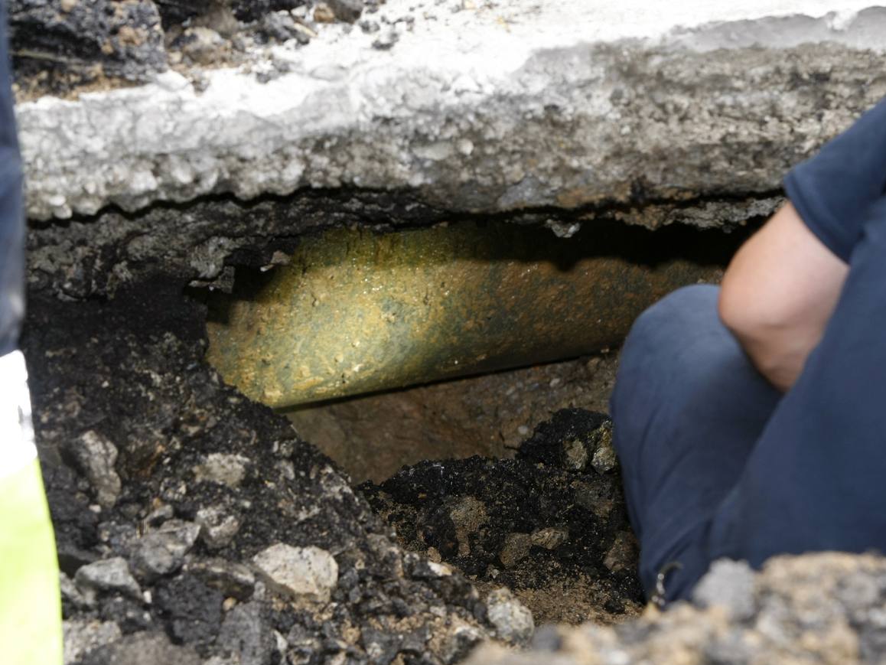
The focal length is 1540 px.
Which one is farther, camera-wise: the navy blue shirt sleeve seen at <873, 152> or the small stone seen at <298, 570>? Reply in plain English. Of the navy blue shirt sleeve seen at <873, 152> and the small stone seen at <298, 570>, the more distant from the viewpoint is the small stone.
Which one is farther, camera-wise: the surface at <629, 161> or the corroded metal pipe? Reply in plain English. Of the surface at <629, 161> and the corroded metal pipe, the more distant from the viewpoint is the corroded metal pipe.
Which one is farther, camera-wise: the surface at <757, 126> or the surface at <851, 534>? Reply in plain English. Of the surface at <757, 126> and the surface at <851, 534>, the more distant from the viewpoint is the surface at <757, 126>.
